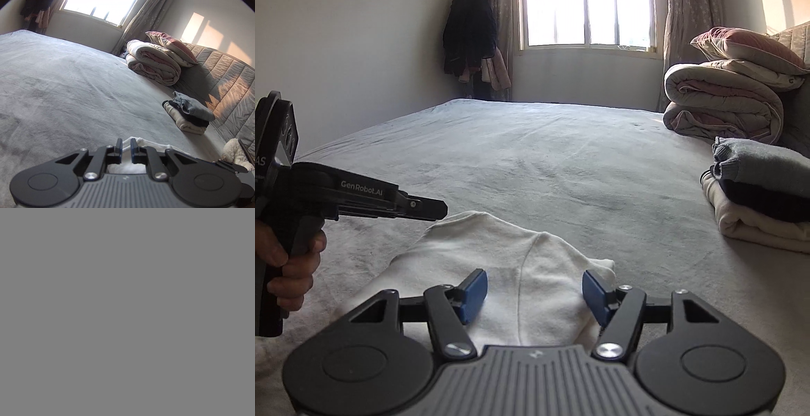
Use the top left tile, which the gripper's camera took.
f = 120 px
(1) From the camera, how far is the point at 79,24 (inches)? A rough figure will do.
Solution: Approx. 66 in
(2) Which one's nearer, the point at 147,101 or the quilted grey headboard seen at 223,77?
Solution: The point at 147,101
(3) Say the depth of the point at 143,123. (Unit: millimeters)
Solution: Approx. 345 mm
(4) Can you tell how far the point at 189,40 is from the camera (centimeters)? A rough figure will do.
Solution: Approx. 125 cm
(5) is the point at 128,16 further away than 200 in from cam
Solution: No
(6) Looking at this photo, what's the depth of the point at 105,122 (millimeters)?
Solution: Approx. 272 mm
